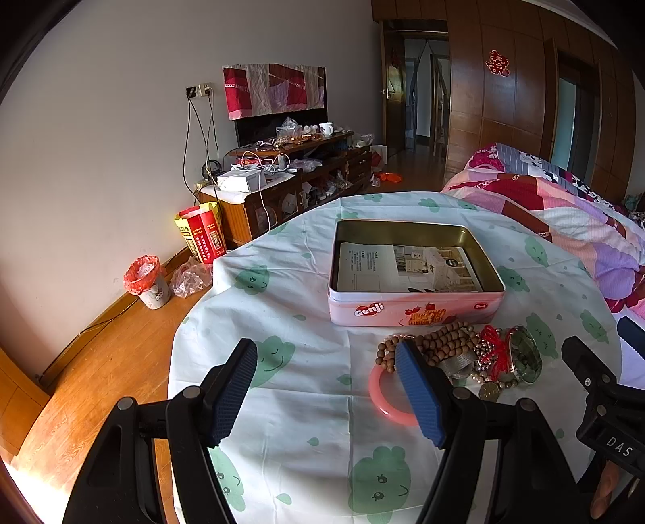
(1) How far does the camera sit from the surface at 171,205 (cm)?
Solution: ~118.7 cm
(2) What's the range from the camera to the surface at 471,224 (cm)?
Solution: ~40.0 cm
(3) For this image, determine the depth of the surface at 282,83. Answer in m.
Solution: ~1.237 m
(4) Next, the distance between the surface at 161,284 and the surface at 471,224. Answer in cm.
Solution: ~130.7 cm
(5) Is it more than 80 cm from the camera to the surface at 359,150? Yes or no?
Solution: Yes
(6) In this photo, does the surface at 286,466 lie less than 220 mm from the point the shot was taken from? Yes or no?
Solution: Yes
